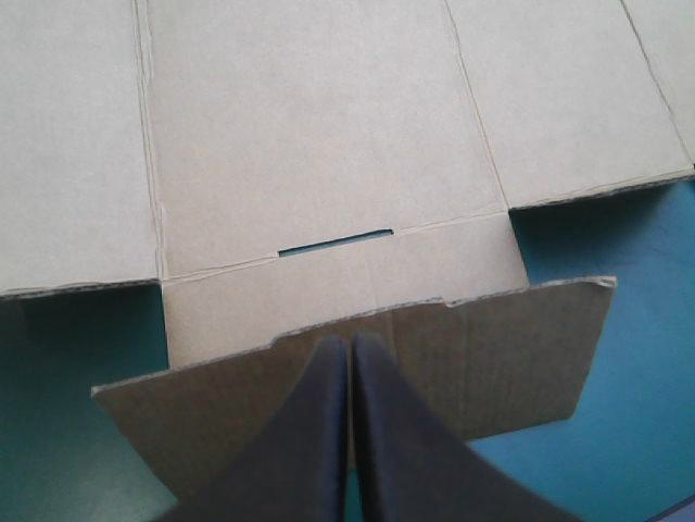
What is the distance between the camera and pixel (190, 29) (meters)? ~0.310 m
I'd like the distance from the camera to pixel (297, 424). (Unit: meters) ~0.081 m
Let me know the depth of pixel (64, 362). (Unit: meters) ~0.259 m
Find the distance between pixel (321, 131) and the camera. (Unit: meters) ~0.293 m
